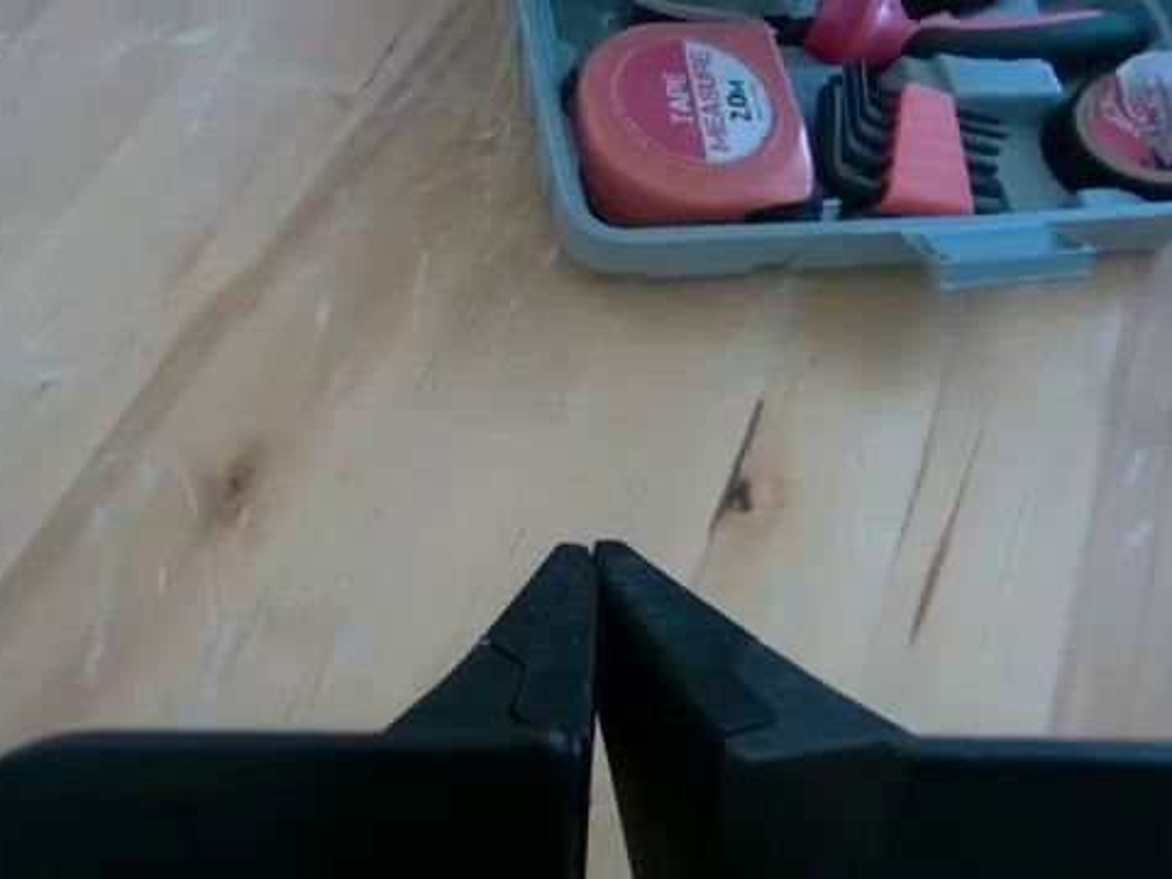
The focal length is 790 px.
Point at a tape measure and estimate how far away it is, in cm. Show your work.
Location: (694, 155)
Edges: (577, 136), (798, 111)
Apparent size = √((798 − 577)² + (136 − 111)²) = 222 px
True size ≈ 5.7 cm
Depth = focal length × true size / apparent size = 790 × 5.7 / 222 = 20.3 cm
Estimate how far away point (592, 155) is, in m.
0.196
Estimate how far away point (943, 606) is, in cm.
18.8
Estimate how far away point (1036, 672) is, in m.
0.186
